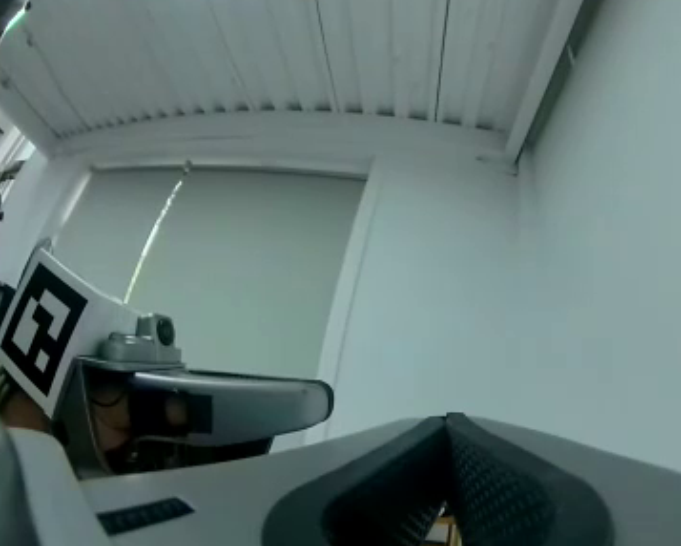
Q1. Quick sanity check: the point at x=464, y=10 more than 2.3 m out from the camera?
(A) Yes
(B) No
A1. (B)

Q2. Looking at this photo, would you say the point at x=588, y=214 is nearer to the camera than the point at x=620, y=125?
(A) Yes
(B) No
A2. (B)

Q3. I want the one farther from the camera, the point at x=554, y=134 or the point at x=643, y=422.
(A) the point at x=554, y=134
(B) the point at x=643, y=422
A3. (A)

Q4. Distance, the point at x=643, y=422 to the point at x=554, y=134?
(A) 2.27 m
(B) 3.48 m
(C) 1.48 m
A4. (C)

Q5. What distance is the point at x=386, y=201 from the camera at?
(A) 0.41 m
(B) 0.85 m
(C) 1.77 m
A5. (C)

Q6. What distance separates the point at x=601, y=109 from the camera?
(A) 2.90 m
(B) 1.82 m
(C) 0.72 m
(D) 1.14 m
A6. (C)

